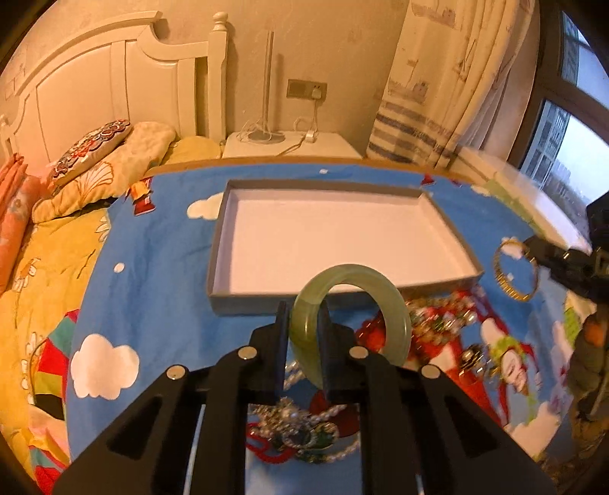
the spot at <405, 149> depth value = 77.1cm
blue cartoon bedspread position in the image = <152, 286>
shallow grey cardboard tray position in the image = <244, 303>
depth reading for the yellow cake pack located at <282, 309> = Not found
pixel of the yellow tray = Not in the image
